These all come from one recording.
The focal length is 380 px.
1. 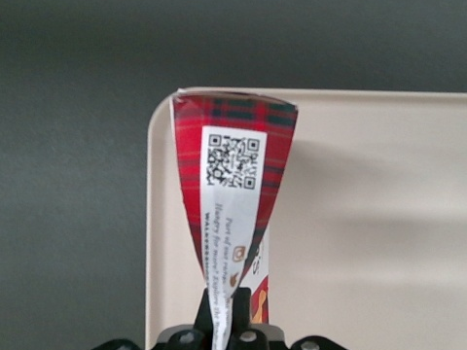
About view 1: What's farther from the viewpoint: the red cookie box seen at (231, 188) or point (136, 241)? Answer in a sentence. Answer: Of the red cookie box seen at (231, 188) and point (136, 241), the one sitting further away is point (136, 241).
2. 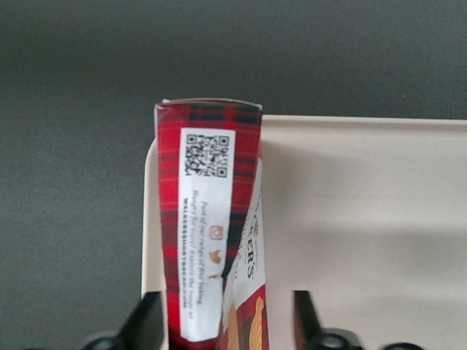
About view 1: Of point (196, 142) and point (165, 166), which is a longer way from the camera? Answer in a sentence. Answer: In terms of distance to the camera, between point (196, 142) and point (165, 166) the larger belongs to point (165, 166).
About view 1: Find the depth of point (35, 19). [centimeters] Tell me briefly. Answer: Point (35, 19) appears at a camera distance of 28.5 cm.
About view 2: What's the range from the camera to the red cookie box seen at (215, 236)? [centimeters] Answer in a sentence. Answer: From the lens, the red cookie box seen at (215, 236) is about 13.2 cm away.
